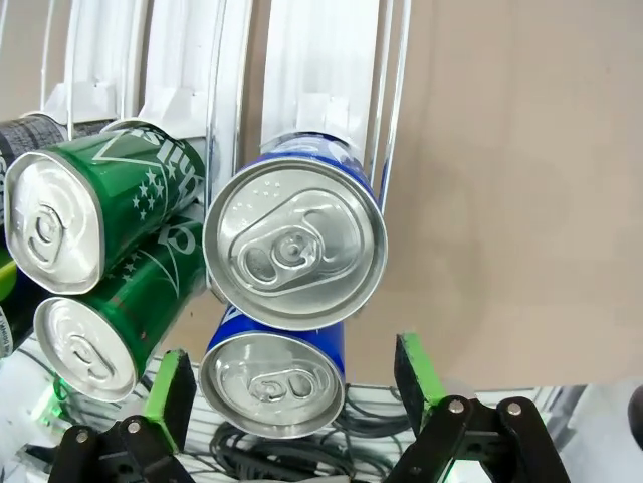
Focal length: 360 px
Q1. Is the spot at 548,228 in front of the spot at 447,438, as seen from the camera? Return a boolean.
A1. false

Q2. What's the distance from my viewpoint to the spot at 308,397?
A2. roughly 119 millimetres

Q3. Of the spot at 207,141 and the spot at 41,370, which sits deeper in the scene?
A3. the spot at 41,370

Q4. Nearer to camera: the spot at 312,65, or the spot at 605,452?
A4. the spot at 312,65

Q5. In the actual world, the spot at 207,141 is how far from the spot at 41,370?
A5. roughly 579 millimetres

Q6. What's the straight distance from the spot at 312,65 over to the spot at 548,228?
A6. roughly 206 millimetres

